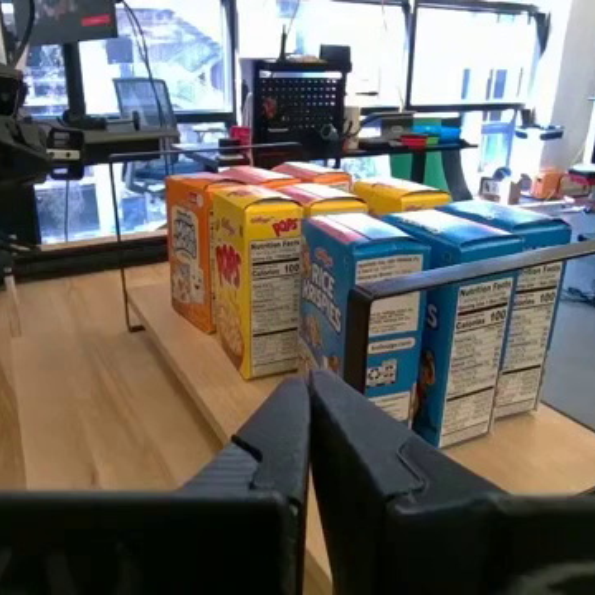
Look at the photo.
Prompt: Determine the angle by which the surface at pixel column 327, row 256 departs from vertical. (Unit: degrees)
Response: 1°

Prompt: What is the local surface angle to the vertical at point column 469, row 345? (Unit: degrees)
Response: 0°

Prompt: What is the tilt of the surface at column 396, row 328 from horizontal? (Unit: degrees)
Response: 88°

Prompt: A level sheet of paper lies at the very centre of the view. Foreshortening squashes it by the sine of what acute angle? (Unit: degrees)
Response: 21°

